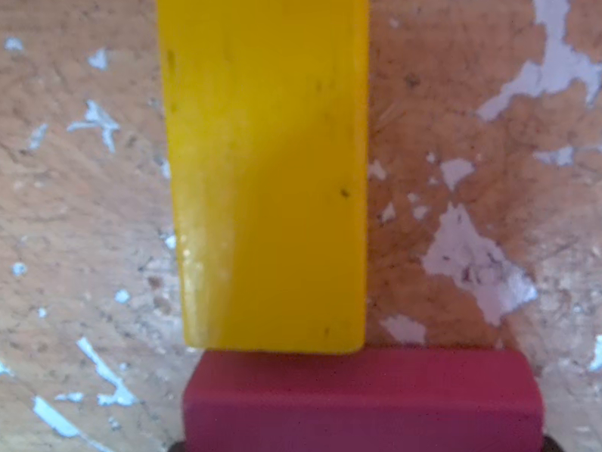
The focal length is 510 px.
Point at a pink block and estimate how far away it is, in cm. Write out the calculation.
Pixel: (381, 444)
Opposite edges: (186, 439), (540, 447)
Apparent size = √((540 − 186)² + (447 − 439)²) = 354 px
Physical size ≈ 5.9 cm
Depth = focal length × physical size / apparent size = 510 × 5.9 / 354 = 8.5 cm
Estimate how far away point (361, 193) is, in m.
0.076
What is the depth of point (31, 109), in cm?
9.0
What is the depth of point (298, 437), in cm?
8.4
